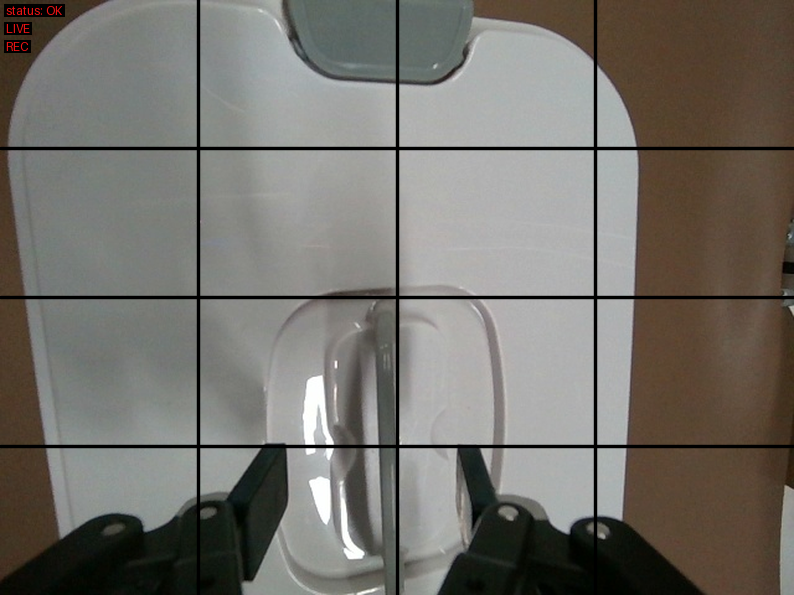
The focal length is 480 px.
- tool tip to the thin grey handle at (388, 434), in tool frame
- Right by 0.5 cm; up by 1.0 cm; forward by 2.2 cm
